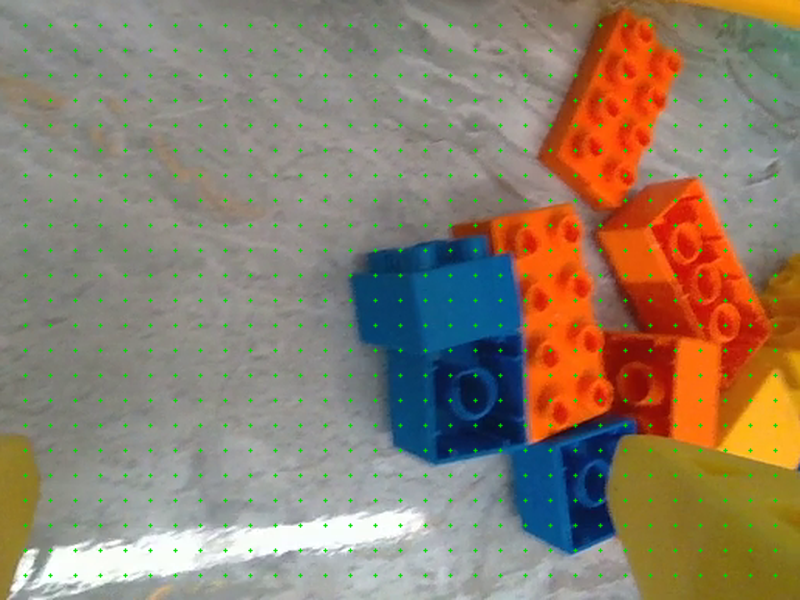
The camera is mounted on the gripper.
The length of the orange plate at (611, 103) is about 6.4 centimeters.
